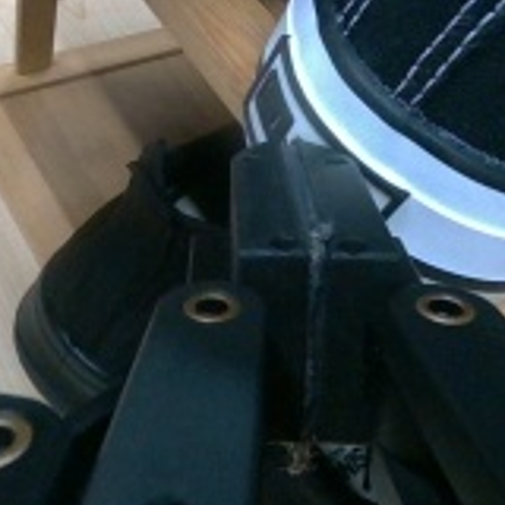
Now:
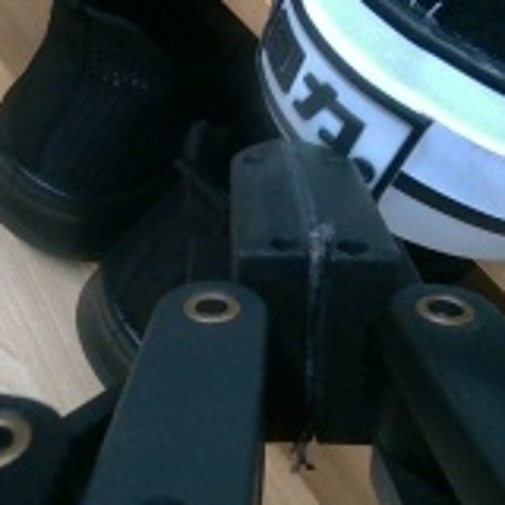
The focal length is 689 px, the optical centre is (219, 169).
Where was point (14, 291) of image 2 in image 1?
hidden
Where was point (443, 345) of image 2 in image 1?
on the gripper
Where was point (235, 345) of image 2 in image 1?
on the gripper
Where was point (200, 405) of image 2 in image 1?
on the gripper
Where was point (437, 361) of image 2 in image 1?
on the gripper
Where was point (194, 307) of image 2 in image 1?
on the gripper
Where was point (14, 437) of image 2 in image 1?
on the gripper
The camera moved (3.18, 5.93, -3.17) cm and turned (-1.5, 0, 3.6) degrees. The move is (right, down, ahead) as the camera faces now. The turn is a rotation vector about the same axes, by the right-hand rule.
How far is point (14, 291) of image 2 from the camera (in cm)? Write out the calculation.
In image 1: hidden, so can't triangulate
Depth by eye ≈ 29.8 cm
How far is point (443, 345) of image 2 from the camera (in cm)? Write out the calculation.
In image 1: it moves with the camera, so can't triangulate
Depth by eye ≈ 6.8 cm
